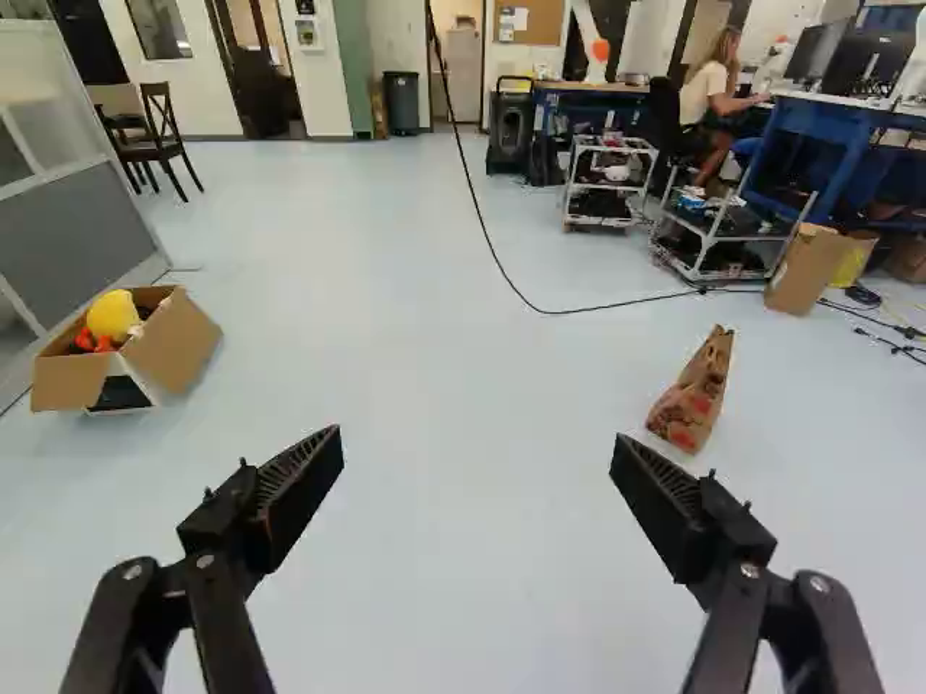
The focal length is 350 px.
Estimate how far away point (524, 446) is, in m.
1.237
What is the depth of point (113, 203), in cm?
176.6
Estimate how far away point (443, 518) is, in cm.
102.8
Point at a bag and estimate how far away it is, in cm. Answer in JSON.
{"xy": [693, 393], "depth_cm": 107.0}
